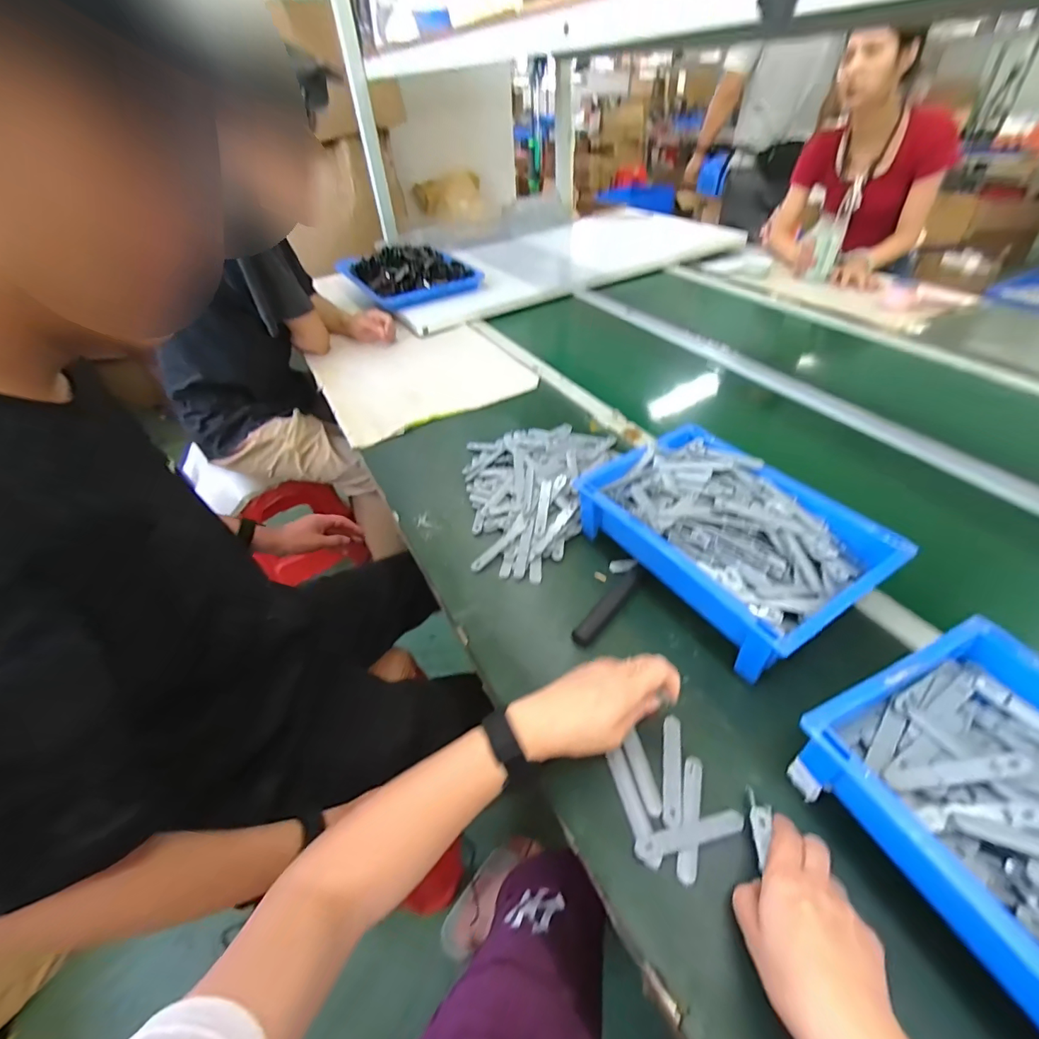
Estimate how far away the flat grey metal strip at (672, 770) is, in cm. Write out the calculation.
Edges: (672, 714), (672, 827)
Real size ≈ 10.2 cm
Size in the image = 827 − 714 = 113 px
Focal length ≈ 470 px
Depth = focal length × real size / size in the image = 470 × 10.2 / 113 = 42.4 cm
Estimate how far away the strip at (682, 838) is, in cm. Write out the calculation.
Edges: (635, 856), (742, 814)
Real size ≈ 9.3 cm
Size in the image = √((742 − 635)² + (856 − 814)²) = 115 px
Depth = focal length × real size / size in the image = 470 × 9.3 / 115 = 38.0 cm
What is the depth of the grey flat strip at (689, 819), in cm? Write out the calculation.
Edges: (695, 756), (685, 885)
Real size ≈ 11.0 cm
Size in the image = √((695 − 685)² + (885 − 756)²) = 129 px
Depth = focal length × real size / size in the image = 470 × 11.0 / 129 = 40.1 cm
